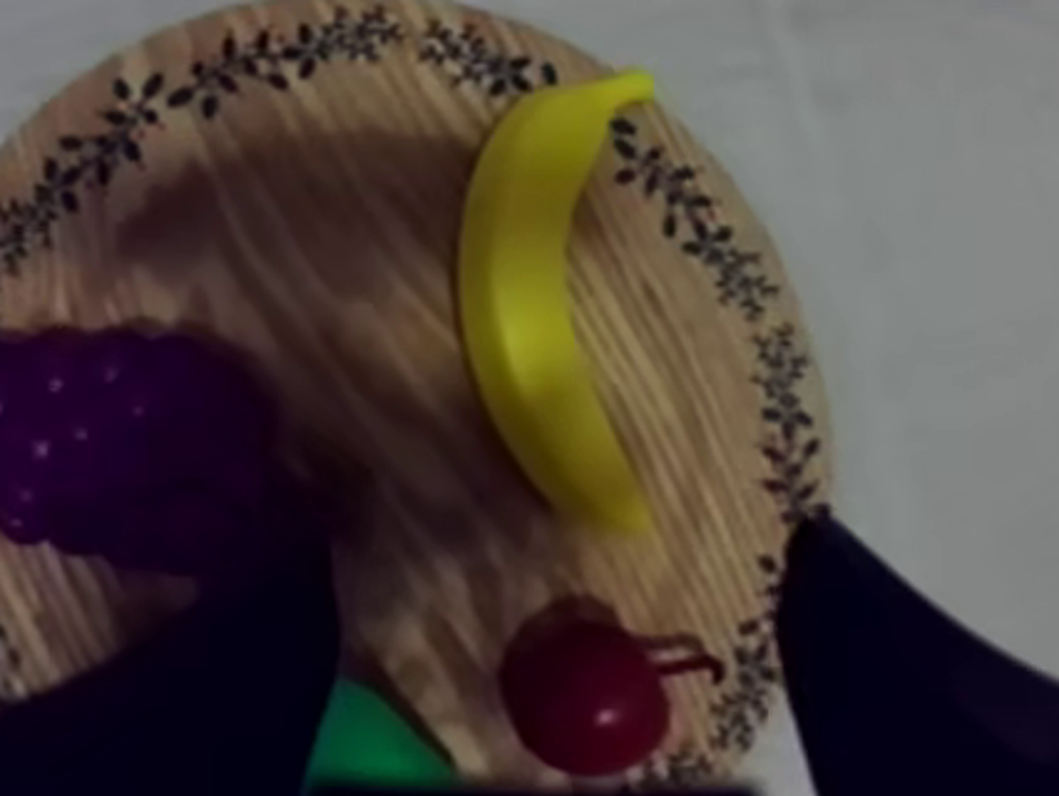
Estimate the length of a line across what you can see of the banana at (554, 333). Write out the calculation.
Physical span ≈ 12.6 cm
Endpoints: (553, 503), (556, 87)
Span in the image = √((556 - 553)² + (503 - 87)²) = 416 px
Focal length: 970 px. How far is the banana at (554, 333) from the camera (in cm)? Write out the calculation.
Depth = focal length · physical span / span in the image = 970 · 12.6 / 416 = 29.4 cm
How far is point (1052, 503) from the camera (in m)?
0.385
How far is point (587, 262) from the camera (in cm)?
31.0
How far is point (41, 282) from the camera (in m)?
0.248
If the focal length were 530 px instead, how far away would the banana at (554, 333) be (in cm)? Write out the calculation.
Depth = focal length · physical span / span in the image = 530 · 12.6 / 416 = 16.1 cm
